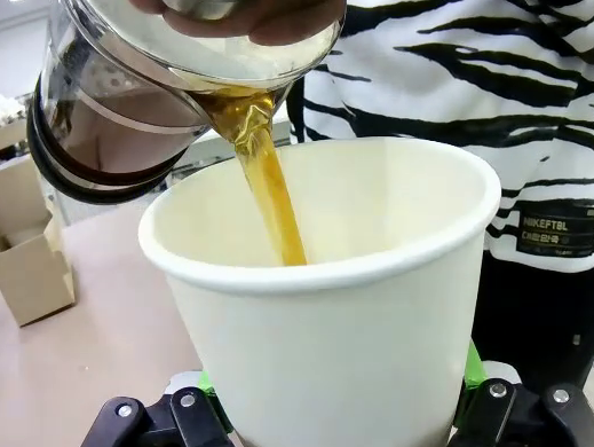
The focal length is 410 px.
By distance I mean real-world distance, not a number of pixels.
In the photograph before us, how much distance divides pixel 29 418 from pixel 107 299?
19.1 cm

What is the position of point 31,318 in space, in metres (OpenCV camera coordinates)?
(-0.318, 0.112, 0.419)

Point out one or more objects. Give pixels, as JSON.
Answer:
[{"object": "drink", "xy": [264, 177]}]

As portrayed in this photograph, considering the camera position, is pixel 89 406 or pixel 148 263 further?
pixel 148 263

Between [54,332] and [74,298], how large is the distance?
0.071 m

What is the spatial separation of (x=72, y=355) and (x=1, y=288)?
0.138 m

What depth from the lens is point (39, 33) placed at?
4.797m

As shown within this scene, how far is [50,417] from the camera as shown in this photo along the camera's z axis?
0.905ft

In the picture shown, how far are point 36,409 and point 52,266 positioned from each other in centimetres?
18.5

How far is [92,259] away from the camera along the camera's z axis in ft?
1.856

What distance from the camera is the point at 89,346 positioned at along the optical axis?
1.201 feet

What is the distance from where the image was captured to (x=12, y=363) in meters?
0.346

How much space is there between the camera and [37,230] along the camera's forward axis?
1.612ft

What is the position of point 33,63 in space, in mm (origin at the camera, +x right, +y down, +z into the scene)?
(-3850, -2297, 4887)

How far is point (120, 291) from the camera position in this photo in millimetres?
462

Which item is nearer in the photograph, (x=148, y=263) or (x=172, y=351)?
(x=172, y=351)

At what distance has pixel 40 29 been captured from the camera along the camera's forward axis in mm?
4781
